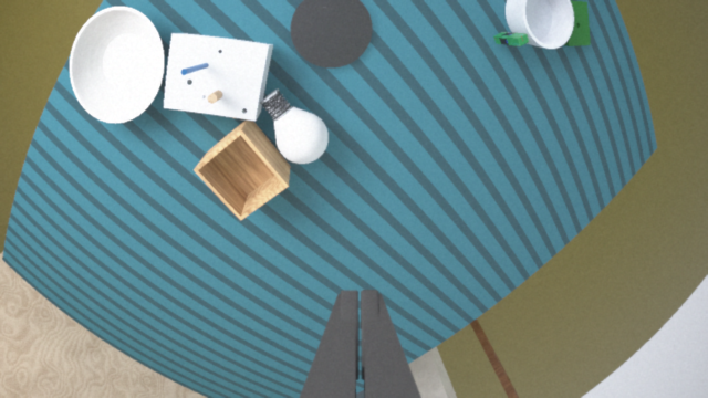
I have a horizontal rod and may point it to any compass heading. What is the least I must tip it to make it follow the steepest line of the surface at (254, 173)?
0°
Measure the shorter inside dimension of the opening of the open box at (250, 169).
0.06m
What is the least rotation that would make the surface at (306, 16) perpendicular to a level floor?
90°
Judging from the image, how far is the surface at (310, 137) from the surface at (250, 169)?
0.10m
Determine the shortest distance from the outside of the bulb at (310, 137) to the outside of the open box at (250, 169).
0.01m
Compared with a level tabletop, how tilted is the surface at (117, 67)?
0°
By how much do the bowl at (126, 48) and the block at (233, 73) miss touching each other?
0.01m
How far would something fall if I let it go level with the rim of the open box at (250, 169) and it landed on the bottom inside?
0.06m
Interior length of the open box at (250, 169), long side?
0.07m
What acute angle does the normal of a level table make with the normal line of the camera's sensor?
28°
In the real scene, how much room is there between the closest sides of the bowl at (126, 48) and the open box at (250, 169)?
0.09m
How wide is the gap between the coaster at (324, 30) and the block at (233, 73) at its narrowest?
0.02m
